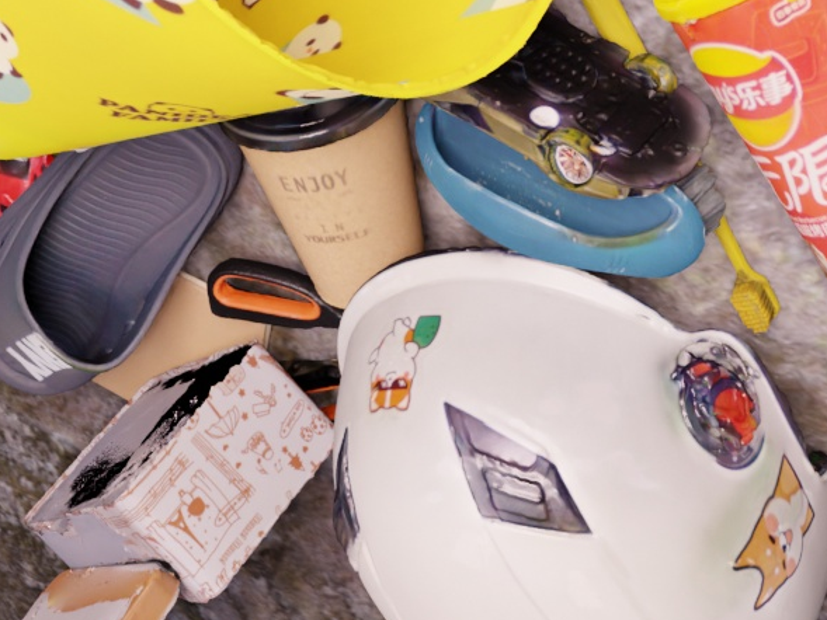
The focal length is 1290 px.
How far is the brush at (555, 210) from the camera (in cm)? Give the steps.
Edges: (413, 146), (705, 243)
Real span parallel to the image plane ≈ 13.5 cm
Apparent span = √((705 − 413)² + (243 − 146)²) = 308 px
Distance from the camera = focal length × real span / apparent span = 1290 × 13.5 / 308 = 56.5 cm
